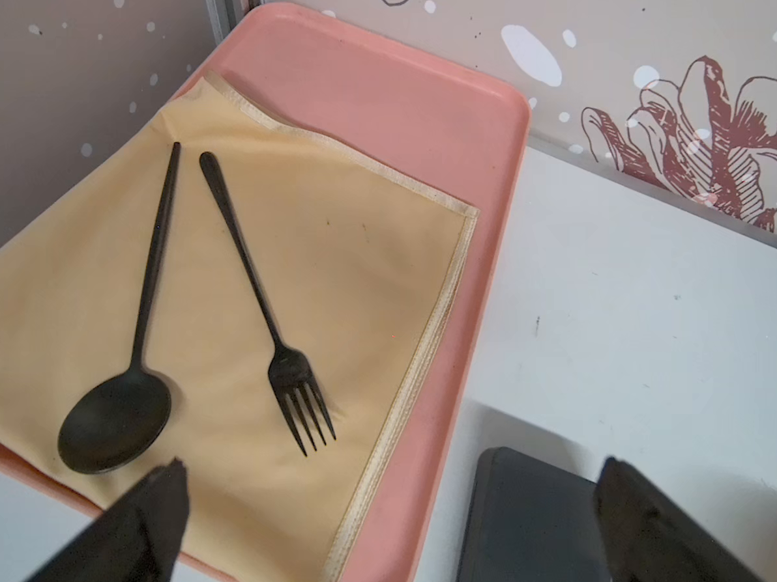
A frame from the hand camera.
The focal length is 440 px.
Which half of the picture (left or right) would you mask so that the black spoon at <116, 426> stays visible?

Right.

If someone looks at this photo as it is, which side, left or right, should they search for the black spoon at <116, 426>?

Left.

